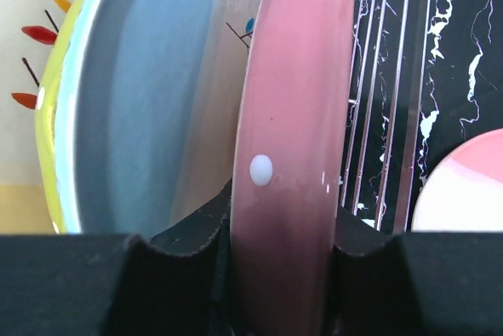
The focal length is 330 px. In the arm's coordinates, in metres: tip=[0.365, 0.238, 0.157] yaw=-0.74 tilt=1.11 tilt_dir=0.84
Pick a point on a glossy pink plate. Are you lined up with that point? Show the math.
Glossy pink plate: at (294, 97)
Where the gripper would land if lowered straight down: (271, 178)
Offset right in the image: about 0.007 m
Offset up in the image: about 0.010 m
Image right, in the arm's axes = (cos(yaw), sin(yaw)) = (cos(-0.74), sin(-0.74)) = (0.738, -0.674)
Image up, in the arm's axes = (-sin(yaw), cos(yaw)) = (0.674, 0.738)
Move = offset right * image right + offset up * image up = 0.007 * (0.738, -0.674) + 0.010 * (0.674, 0.738) = (0.012, 0.003) m
Target = tip + move = (0.365, 0.238) + (0.012, 0.003) = (0.377, 0.241) m
Distance to move = sqrt(0.012^2 + 0.003^2) = 0.012 m
Lined up (within 0.02 m)? 0.012 < 0.02, so yes
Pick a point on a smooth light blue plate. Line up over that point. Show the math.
Smooth light blue plate: at (145, 97)
Where the gripper would land if lowered straight down: (271, 178)
Offset right in the image: about -0.045 m
Offset up in the image: about 0.025 m
Image right, in the arm's axes = (cos(yaw), sin(yaw)) = (cos(-0.74), sin(-0.74)) = (0.738, -0.674)
Image up, in the arm's axes = (-sin(yaw), cos(yaw)) = (0.674, 0.738)
Move = offset right * image right + offset up * image up = -0.045 * (0.738, -0.674) + 0.025 * (0.674, 0.738) = (-0.016, 0.049) m
Target = tip + move = (0.365, 0.238) + (-0.016, 0.049) = (0.349, 0.287) m
Distance to move = sqrt((-0.016)^2 + 0.049^2) = 0.052 m
Lined up before the move (within 0.02 m)? 0.052 >= 0.02, so no
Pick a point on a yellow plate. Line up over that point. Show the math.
Yellow plate: at (49, 148)
Where the gripper would land if lowered straight down: (271, 178)
Offset right in the image: about -0.068 m
Offset up in the image: about 0.004 m
Image right, in the arm's axes = (cos(yaw), sin(yaw)) = (cos(-0.74), sin(-0.74)) = (0.738, -0.674)
Image up, in the arm's axes = (-sin(yaw), cos(yaw)) = (0.674, 0.738)
Move = offset right * image right + offset up * image up = -0.068 * (0.738, -0.674) + 0.004 * (0.674, 0.738) = (-0.047, 0.049) m
Target = tip + move = (0.365, 0.238) + (-0.047, 0.049) = (0.318, 0.287) m
Distance to move = sqrt((-0.047)^2 + 0.049^2) = 0.068 m
Lined up before the move (within 0.02 m)? 0.068 >= 0.02, so no
